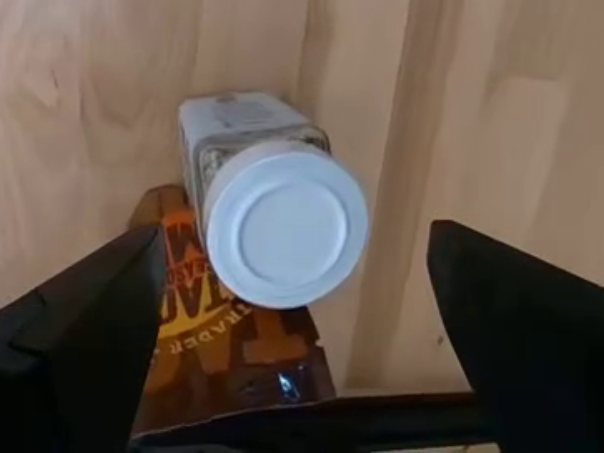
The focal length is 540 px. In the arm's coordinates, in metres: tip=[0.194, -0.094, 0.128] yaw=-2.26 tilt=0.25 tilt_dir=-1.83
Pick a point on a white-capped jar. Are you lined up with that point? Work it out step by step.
White-capped jar: at (277, 195)
Going straight down, the gripper lands at: (256, 206)
Gap right in the picture ~ 0.005 m
Gap up in the picture ~ 0.002 m
Picture right, in the arm's axes = (cos(yaw), sin(yaw)) = (cos(-2.26), sin(-2.26)) = (-0.636, -0.772)
Picture up, in the arm's axes = (-sin(yaw), cos(yaw)) = (0.772, -0.636)
Move = gap right * picture right + gap up * picture up = 0.005 * (-0.636, -0.772) + 0.002 * (0.772, -0.636) = (-0.002, -0.005) m
Goal = tip + move = (0.194, -0.094) + (-0.002, -0.005) = (0.192, -0.099) m
Distance to move = sqrt((-0.002)**2 + (-0.005)**2) = 0.005 m
Lined up (within 0.02 m)? 0.005 < 0.02, so yes
